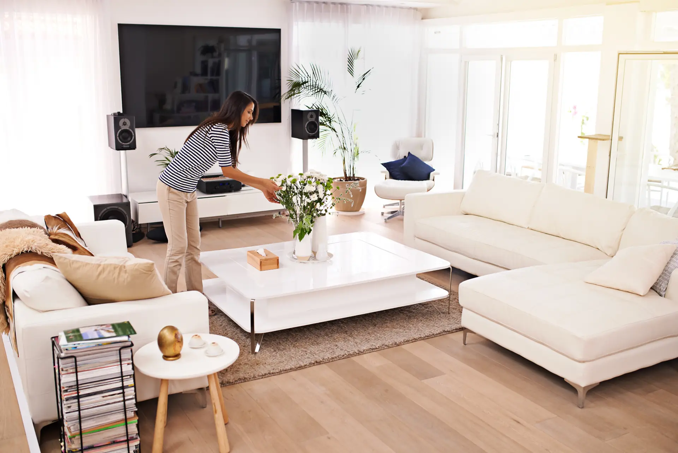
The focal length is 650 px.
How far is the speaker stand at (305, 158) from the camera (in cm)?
745.7
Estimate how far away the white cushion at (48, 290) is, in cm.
285.5
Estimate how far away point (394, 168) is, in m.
7.332
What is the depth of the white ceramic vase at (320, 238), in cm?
436.3
